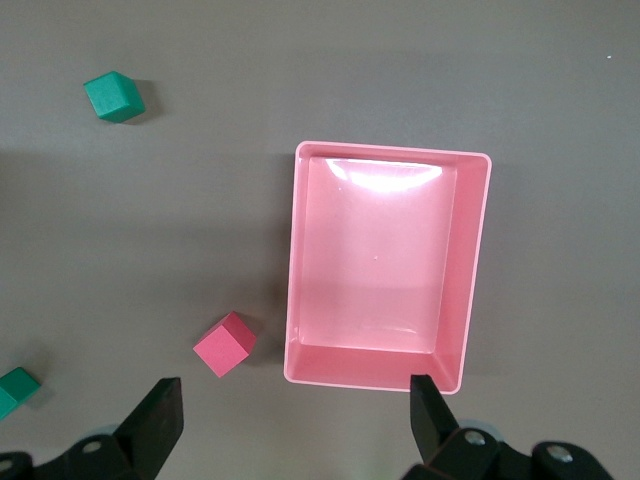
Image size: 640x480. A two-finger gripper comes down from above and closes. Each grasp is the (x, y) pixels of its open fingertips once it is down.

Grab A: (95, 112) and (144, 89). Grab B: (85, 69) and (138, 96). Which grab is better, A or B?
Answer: A

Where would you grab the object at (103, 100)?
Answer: [[91, 109], [146, 87]]

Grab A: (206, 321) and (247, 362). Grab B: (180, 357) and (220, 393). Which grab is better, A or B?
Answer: A

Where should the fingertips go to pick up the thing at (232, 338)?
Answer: [[206, 321], [245, 363]]

